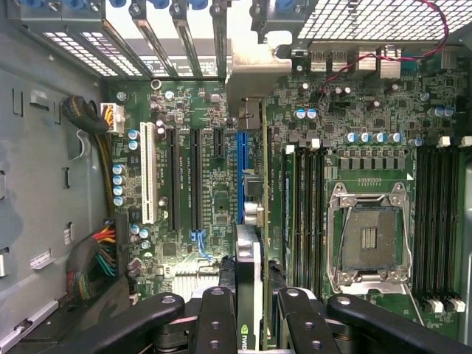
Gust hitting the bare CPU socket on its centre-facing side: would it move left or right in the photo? Right.
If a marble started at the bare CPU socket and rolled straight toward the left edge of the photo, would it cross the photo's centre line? Yes.
